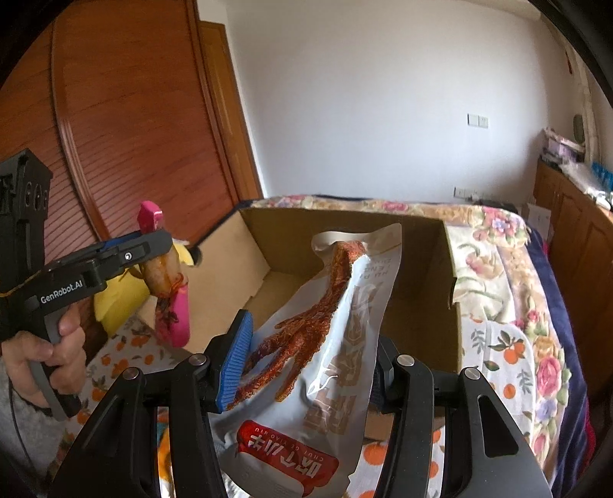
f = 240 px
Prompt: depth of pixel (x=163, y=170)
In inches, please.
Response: Approx. 30.4 in.

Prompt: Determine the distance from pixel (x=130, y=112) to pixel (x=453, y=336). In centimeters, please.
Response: Approx. 101.9 cm.

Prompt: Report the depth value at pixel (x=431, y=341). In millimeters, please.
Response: Approx. 201 mm.

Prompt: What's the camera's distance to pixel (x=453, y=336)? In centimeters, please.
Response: Approx. 14.3 cm.

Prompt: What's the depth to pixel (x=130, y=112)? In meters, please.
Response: Approx. 0.568 m.

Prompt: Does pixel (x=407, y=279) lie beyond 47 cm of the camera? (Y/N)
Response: N.

